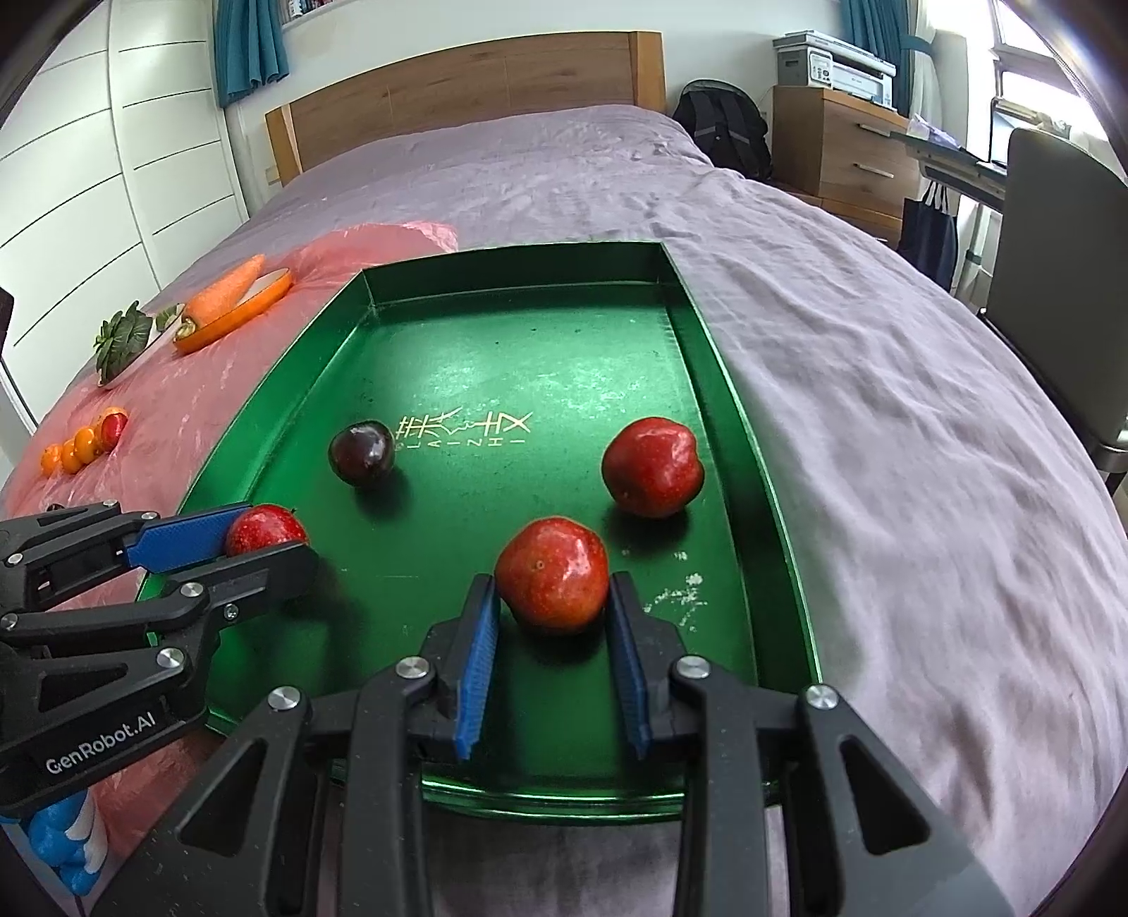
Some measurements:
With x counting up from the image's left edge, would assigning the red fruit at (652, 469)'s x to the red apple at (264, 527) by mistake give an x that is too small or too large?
Too large
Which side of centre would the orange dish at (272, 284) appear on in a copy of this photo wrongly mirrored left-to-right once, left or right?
Right
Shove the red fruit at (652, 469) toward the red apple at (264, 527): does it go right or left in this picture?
Left
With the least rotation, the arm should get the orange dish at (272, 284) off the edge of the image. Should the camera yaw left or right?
Right
